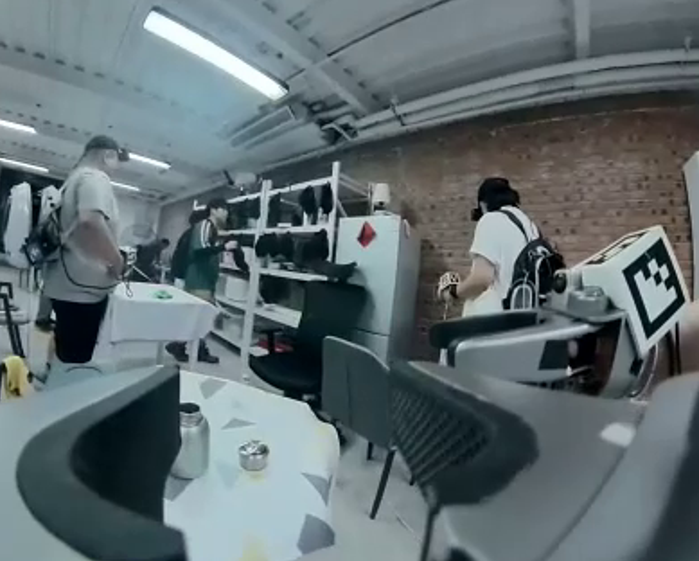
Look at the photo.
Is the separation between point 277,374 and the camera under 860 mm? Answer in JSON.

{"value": false}

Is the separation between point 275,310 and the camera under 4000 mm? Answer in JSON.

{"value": true}

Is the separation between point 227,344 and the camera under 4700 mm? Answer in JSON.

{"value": true}

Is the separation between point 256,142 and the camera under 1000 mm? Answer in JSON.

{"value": false}

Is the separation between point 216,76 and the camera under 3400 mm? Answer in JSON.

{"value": true}

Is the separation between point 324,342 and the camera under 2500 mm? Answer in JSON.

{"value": true}

